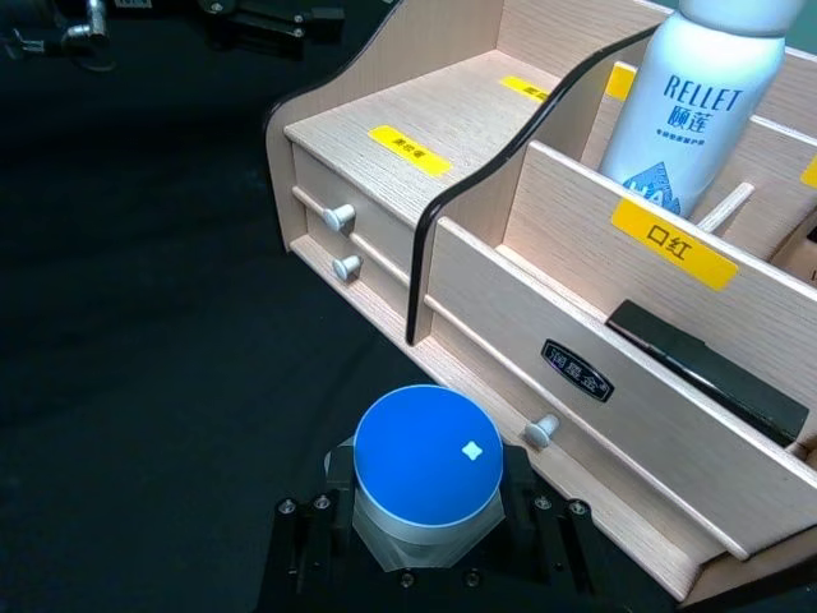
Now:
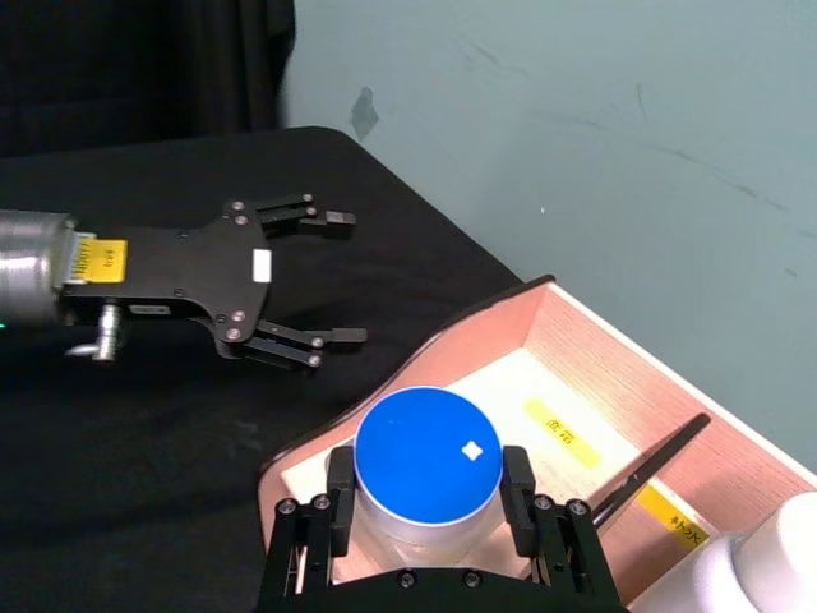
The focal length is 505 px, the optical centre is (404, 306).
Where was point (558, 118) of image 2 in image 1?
out of view
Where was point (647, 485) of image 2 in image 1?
[614, 68]
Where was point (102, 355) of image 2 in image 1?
[95, 30]
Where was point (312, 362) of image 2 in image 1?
[296, 33]
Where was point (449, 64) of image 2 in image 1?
out of view
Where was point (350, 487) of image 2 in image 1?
on the gripper
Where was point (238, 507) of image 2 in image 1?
[250, 224]
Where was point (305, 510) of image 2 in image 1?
on the gripper
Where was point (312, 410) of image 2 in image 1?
hidden
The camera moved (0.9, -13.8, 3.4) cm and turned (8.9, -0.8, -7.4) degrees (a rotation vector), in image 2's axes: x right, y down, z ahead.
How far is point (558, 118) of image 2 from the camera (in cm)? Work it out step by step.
In image 1: out of view, so can't triangulate
Depth ≈ 45.0 cm
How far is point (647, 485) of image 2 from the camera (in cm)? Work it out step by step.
In image 1: (614, 68)
Lens distortion: small
Corrected for the turn = (614, 68) rotated by (-8.9, 0.8, 7.4) degrees = (633, 184)
Parallax in y = 184 − 485 = -301 px
Pixels from centre = 184 − 306 = -122 px
Depth = (focal length × move down − pixels from centre × move ahead) / parallax = (505 × (-13.8) − (-122) × 3.4) / (-301) = (-6969 − (-414.8)) / (-301) = -6554.2 / (-301) = 21.8 cm
